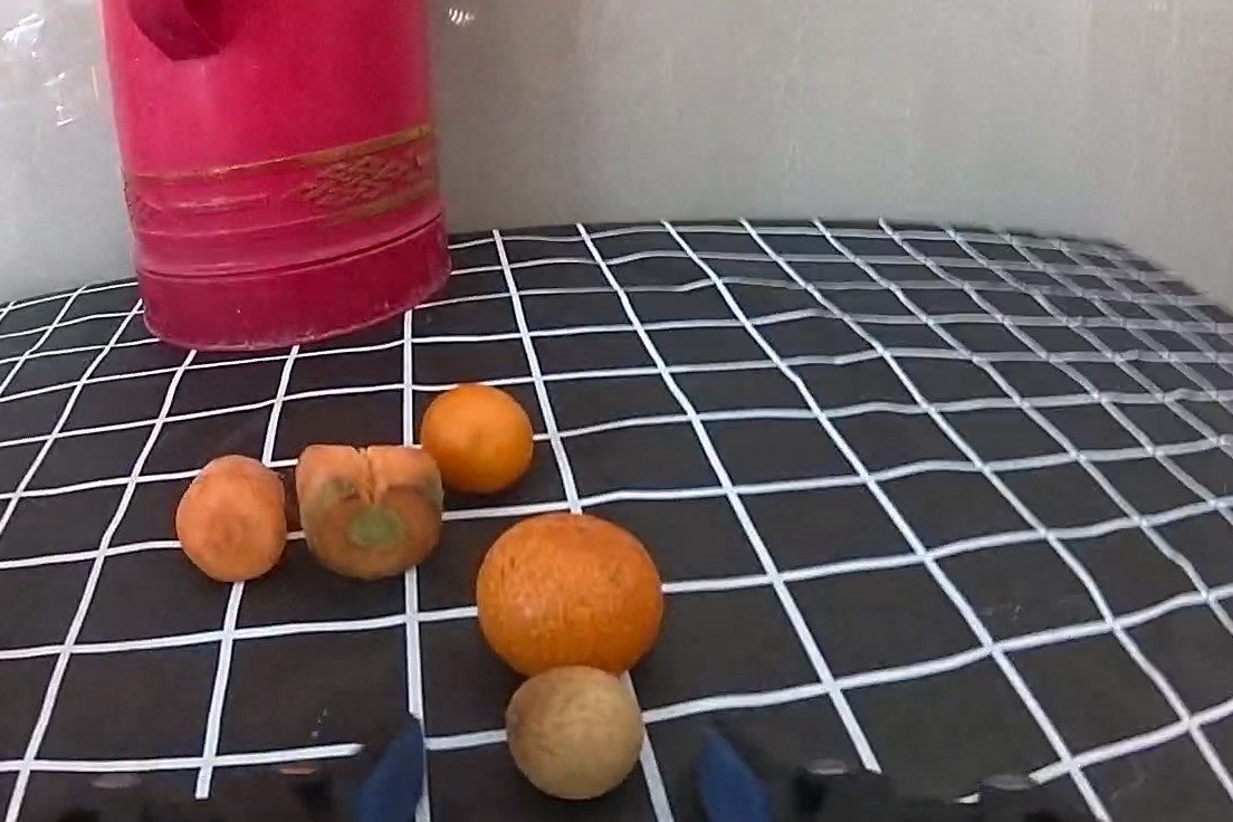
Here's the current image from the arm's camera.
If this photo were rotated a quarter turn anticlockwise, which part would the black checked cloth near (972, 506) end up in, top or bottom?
top
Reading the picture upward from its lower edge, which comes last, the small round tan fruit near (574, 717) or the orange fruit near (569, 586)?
the orange fruit
